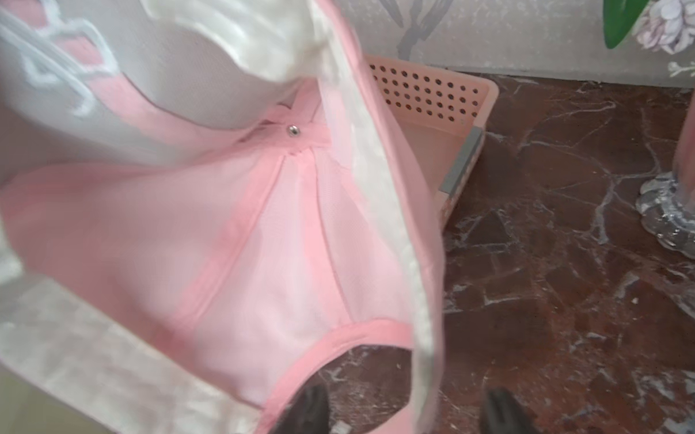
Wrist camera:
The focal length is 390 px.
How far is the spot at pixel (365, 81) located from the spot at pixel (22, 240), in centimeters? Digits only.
15.1
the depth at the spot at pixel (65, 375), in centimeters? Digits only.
17.3
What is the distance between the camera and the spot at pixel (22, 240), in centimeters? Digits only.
16.7
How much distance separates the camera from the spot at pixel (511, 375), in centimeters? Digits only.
31.9
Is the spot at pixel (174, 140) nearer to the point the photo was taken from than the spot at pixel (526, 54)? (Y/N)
Y.
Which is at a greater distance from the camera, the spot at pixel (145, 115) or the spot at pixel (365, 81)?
spot at pixel (145, 115)
